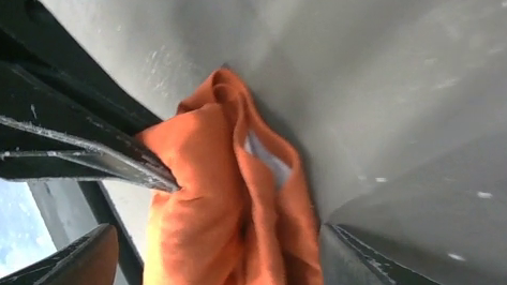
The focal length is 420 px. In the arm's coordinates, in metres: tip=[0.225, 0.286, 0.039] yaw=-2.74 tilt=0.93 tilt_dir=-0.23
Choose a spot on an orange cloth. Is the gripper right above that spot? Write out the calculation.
Orange cloth: pixel (233, 238)
Going straight down, the gripper lands at: (227, 230)
Gap right in the image ≈ -0.003 m
Gap up in the image ≈ -0.007 m
Image right, in the arm's axes = (cos(yaw), sin(yaw)) = (cos(-2.74), sin(-2.74)) = (-0.920, -0.391)
Image up, in the arm's axes = (-sin(yaw), cos(yaw)) = (0.391, -0.920)
Move = gap right × image right + gap up × image up = -0.003 × (-0.920, -0.391) + (-0.007) × (0.391, -0.920) = (0.000, 0.008) m
New position = tip + move = (0.225, 0.286) + (0.000, 0.008) = (0.225, 0.294) m
Length of the move = √(0.000² + 0.008²) = 0.008 m
Lined up (within 0.02 m)? 0.008 < 0.02, so yes
